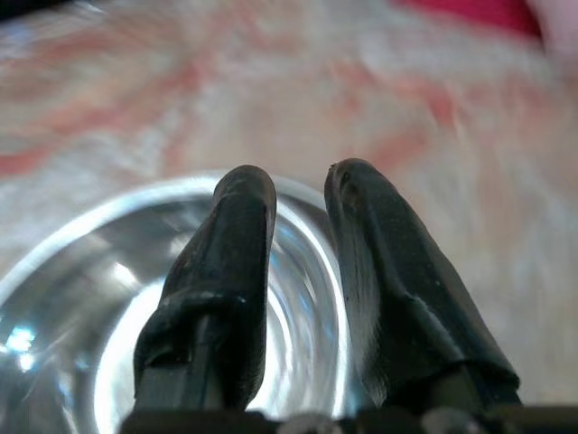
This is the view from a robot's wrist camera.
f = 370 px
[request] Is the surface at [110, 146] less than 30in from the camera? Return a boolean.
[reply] true
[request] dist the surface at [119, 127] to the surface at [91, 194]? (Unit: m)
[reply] 0.097m
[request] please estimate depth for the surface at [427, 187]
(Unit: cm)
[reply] 25.0cm
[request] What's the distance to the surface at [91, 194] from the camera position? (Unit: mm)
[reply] 283mm
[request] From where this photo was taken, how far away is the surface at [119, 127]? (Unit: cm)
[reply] 35.2cm
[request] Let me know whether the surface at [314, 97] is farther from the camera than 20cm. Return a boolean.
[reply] true
